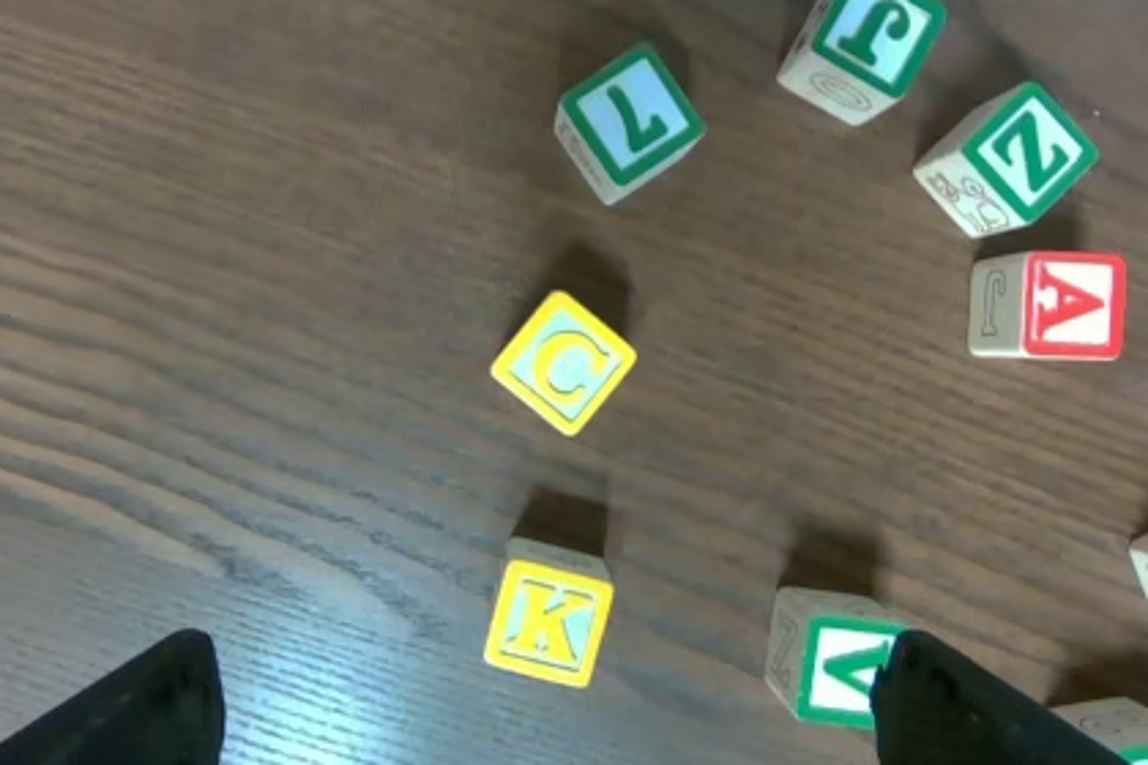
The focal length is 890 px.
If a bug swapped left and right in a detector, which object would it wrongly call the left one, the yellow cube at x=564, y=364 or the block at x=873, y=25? The block
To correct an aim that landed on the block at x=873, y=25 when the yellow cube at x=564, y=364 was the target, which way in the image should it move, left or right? Left
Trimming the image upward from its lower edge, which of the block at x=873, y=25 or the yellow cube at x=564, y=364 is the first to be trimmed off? The yellow cube
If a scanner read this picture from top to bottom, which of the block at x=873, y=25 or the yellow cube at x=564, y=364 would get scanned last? The yellow cube
